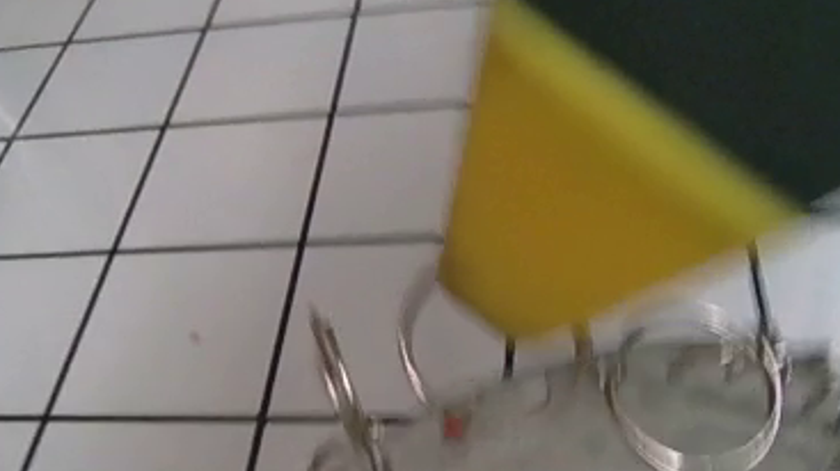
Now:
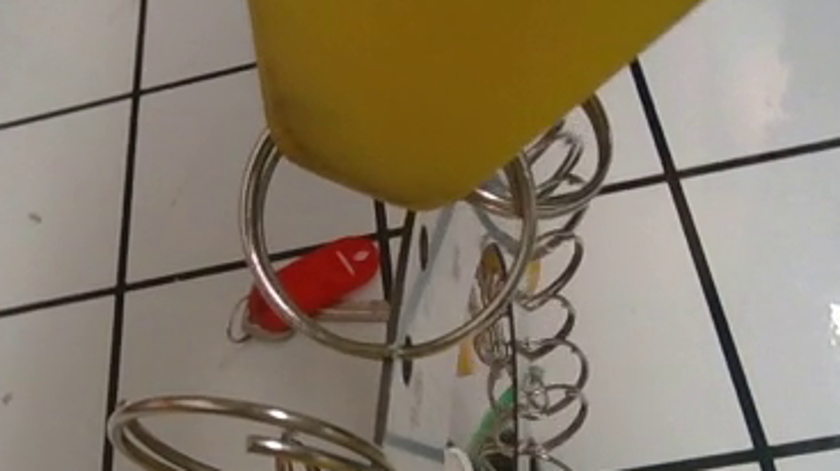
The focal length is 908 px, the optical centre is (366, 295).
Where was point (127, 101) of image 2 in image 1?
[293, 249]
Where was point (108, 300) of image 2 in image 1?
[249, 427]
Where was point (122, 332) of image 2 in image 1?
[257, 459]
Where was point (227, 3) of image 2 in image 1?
[396, 178]
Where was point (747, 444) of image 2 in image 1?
out of view
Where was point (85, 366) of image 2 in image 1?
out of view
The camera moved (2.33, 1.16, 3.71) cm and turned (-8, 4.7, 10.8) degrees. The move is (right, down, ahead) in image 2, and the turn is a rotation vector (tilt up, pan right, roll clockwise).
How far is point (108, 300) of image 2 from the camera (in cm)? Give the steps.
Same point in image 1: (249, 427)
Lens distortion: small
With the camera's turn undone = (249, 427) rotated by (8, -4.7, -10.8) degrees = (190, 327)
Disparity in x = 190 - 108 = 82 px
Pixels from centre = 190 - 366 = -176 px
Depth = (focal length * move right - pixels from centre * move ahead) / disparity = (908 * 2.33 - (-176) * 3.71) / 82 = (2115.64 - (-652.96)) / 82 = 2768.6 / 82 = 33.8 cm
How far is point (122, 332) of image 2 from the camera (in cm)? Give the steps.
Same point in image 1: (257, 459)
Lens distortion: small
With the camera's turn undone = (257, 459) rotated by (8, -4.7, -10.8) degrees = (204, 357)
Disparity in x = 204 - 122 = 82 px
Pixels from centre = 204 - 366 = -162 px
Depth = (focal length * move right - pixels from centre * move ahead) / disparity = (908 * 2.33 - (-162) * 3.71) / 82 = (2115.64 - (-601.02)) / 82 = 2716.66 / 82 = 33.1 cm
